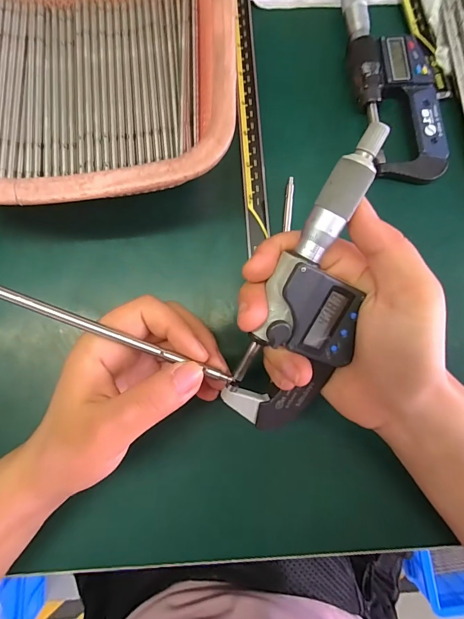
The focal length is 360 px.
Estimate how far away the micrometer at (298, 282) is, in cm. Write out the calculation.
Edges: (385, 123), (262, 427)
True span ≈ 16.1 cm
Span in pixels = √((385 − 262)² + (427 − 123)²) = 328 px
Depth = focal length × true span / span in pixels = 360 × 16.1 / 328 = 17.7 cm
